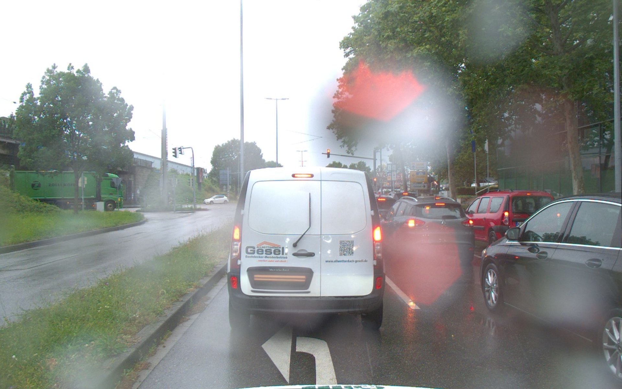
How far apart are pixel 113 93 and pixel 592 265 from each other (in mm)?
32520

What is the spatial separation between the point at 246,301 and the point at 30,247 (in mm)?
15909

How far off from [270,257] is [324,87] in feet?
5.85

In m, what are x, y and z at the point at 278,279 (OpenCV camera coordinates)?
(-0.39, 0.88, 5.45)

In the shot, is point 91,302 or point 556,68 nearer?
point 91,302

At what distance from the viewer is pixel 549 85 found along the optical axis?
1857 cm

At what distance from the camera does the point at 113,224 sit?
88.5 ft

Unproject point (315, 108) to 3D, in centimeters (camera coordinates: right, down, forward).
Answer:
(-1, -83, 552)

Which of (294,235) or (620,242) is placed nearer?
(620,242)

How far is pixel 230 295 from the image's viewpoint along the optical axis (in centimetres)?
539

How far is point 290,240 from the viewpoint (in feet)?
17.9

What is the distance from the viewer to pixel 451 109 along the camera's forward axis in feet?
95.5

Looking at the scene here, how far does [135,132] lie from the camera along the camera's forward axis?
103ft

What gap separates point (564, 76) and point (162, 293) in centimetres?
1482

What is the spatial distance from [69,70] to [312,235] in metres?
30.7

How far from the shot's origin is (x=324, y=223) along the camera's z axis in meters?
5.49

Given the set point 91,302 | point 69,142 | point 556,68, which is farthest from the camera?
point 69,142

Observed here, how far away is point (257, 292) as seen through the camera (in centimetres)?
548

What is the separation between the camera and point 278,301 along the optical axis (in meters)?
5.41

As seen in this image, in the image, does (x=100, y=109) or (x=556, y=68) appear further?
(x=100, y=109)

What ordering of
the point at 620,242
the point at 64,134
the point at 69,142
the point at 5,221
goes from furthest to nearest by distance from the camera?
the point at 64,134 → the point at 69,142 → the point at 5,221 → the point at 620,242

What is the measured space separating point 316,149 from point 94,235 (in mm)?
20409

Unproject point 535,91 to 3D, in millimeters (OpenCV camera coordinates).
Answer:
(7508, -3257, 17944)
